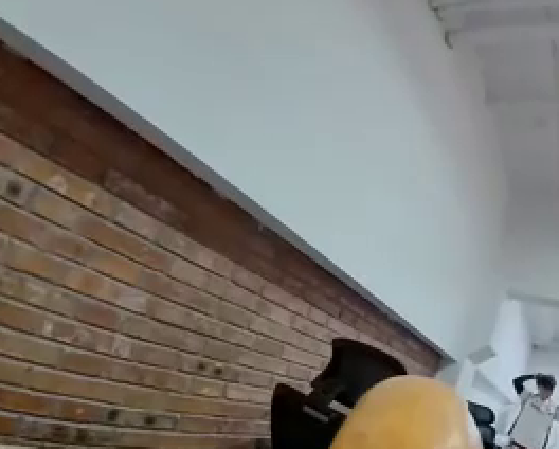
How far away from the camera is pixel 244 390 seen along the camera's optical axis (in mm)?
1026

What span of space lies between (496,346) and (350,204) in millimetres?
1958

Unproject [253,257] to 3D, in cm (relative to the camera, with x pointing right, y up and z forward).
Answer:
(-8.5, -10.2, 107.4)

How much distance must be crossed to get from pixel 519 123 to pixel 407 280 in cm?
167.8

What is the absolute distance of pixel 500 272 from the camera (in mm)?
2286

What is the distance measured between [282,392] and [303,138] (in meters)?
0.765

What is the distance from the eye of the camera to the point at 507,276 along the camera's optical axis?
223.2 centimetres

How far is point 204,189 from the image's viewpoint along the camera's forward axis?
976mm

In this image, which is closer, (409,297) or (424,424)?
(424,424)

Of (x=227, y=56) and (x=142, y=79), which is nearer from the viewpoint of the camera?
(x=142, y=79)

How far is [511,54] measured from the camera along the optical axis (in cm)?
169.4

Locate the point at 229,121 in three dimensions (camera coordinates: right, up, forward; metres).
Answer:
(-0.127, 0.254, 0.864)

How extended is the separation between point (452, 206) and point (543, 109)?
1087 millimetres

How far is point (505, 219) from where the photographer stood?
2.522m

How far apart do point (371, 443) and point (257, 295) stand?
1.028m

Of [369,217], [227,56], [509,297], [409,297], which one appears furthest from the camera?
[509,297]

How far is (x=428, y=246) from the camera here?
1.570 m

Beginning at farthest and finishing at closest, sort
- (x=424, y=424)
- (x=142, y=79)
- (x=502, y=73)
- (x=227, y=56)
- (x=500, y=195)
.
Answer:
(x=500, y=195)
(x=502, y=73)
(x=227, y=56)
(x=142, y=79)
(x=424, y=424)

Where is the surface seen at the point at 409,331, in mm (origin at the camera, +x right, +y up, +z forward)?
(765, -624, 1749)

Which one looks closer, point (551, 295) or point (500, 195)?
point (551, 295)

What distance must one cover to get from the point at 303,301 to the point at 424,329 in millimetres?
860

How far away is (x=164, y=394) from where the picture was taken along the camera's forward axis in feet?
2.817

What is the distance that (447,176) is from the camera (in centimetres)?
167.8
